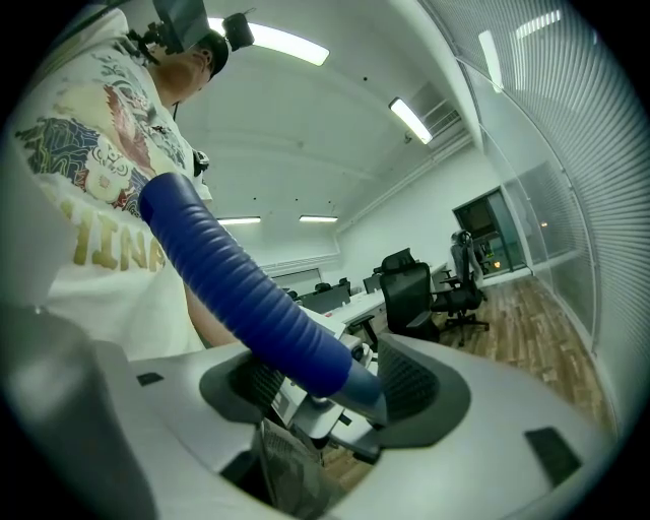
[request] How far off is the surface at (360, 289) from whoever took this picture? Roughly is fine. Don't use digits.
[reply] Five hundred sixteen centimetres.
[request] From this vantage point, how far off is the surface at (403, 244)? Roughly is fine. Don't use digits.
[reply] Three hundred eighty-eight centimetres.
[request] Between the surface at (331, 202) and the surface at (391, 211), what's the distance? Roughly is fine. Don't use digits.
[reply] One hundred eighty-three centimetres.
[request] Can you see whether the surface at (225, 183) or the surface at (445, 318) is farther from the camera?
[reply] The surface at (225, 183).
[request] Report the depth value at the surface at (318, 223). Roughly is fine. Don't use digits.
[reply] Five hundred fifty-eight centimetres.
